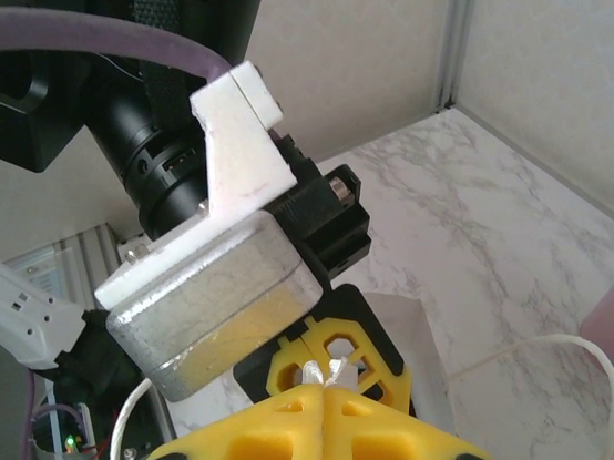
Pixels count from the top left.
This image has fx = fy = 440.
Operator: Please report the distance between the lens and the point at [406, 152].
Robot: 32.3 inches
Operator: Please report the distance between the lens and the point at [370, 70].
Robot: 32.3 inches
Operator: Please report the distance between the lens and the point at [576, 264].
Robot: 24.4 inches
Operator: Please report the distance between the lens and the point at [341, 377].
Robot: 3.8 inches
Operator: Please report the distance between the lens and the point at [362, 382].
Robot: 5.9 inches
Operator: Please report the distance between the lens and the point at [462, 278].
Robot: 24.5 inches
